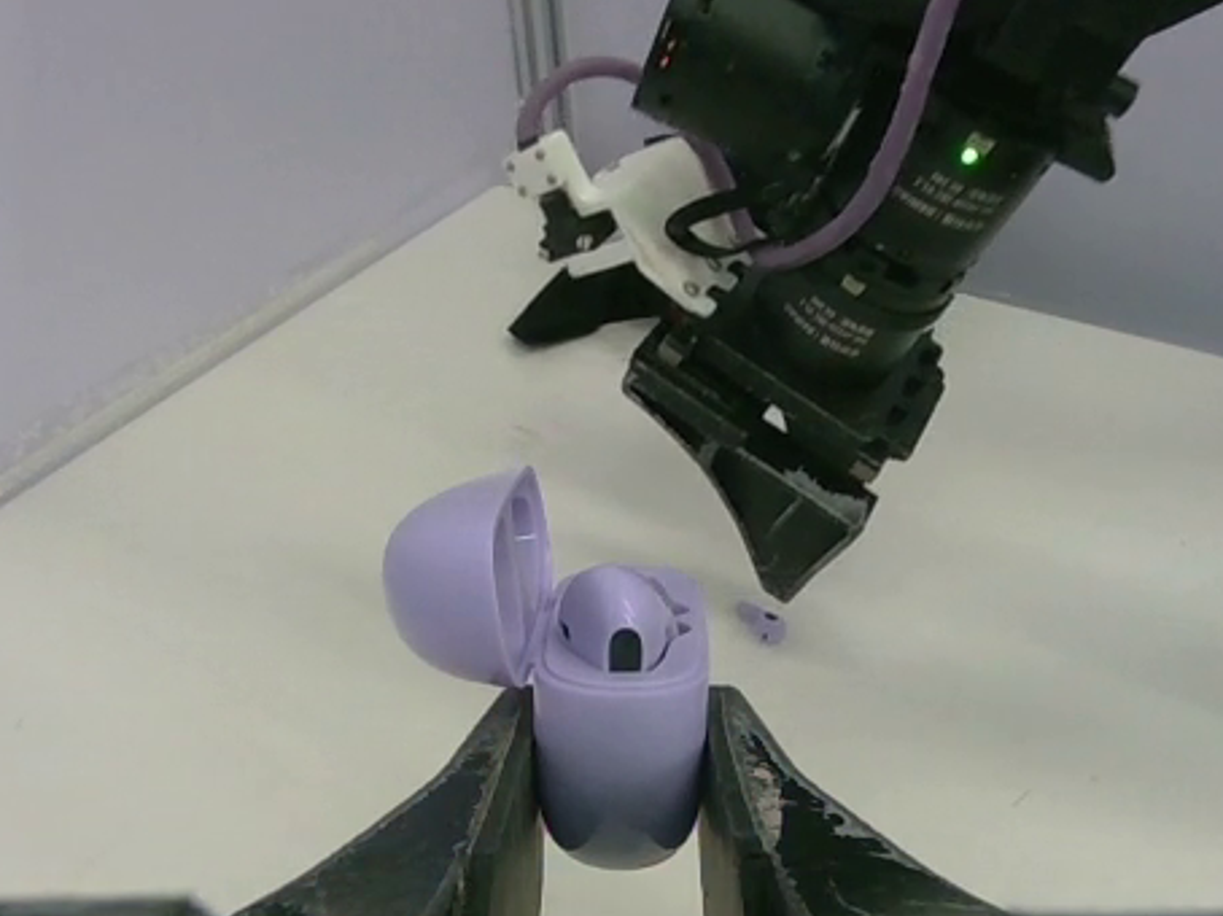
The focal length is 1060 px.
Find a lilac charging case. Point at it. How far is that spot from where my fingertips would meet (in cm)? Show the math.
Where the fingertips would meet: pixel (621, 707), depth ≈ 14.9 cm
Lilac charging case: pixel (607, 642), depth ≈ 11.7 cm
Forward = object depth - fingertip depth = 11.7 - 14.9 = -3.2 cm
Right of the fingertips ≈ -0.1 cm
Down from the fingertips ≈ -1.1 cm
Distance = √(forward² + right² + down²) = √((-3.2)² + (-0.1)² + (-1.1)²) = 3.4 cm
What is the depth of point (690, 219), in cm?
35.1
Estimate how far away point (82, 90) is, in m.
0.578
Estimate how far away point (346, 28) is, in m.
0.716
